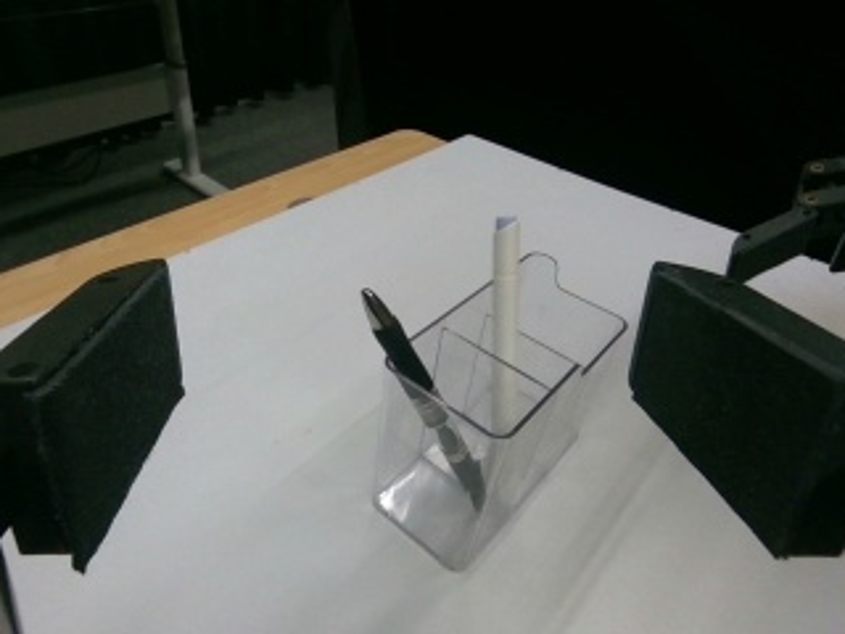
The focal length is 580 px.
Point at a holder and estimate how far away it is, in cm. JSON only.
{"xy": [452, 495], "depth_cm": 24.8}
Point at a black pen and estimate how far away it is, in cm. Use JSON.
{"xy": [389, 334], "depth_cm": 23.2}
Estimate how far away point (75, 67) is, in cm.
191.8
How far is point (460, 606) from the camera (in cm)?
26.6
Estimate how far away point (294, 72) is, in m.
2.695
